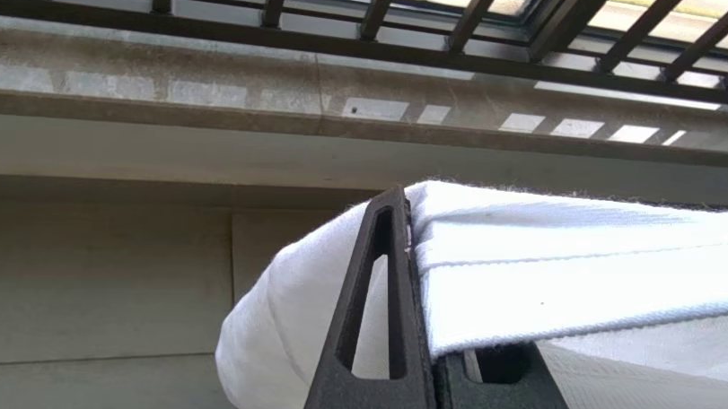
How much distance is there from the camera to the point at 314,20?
0.803 meters

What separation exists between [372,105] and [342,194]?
225mm

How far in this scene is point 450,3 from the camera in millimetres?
885

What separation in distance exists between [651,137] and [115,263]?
3.000 feet

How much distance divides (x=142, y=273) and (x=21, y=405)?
9.73 inches

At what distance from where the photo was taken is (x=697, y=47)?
3.130 feet

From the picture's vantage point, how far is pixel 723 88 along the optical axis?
1044mm

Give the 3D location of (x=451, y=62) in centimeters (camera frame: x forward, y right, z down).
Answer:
(86.8, 12.7, -20.8)

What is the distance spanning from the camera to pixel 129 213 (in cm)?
95.7

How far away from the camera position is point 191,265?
94.9 centimetres

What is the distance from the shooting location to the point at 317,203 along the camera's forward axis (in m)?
1.037

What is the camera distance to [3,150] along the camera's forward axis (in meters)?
0.778

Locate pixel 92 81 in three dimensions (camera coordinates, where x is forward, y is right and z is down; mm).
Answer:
(716, -332, -150)

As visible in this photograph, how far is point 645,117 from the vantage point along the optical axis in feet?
3.367

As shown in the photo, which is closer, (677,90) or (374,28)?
(374,28)

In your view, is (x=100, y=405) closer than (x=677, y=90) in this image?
Yes

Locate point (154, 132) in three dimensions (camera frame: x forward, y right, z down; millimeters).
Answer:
(785, -281, -96)

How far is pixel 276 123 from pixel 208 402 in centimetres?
42.2

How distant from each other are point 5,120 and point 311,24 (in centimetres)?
40.6

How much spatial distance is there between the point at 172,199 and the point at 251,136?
0.749 feet
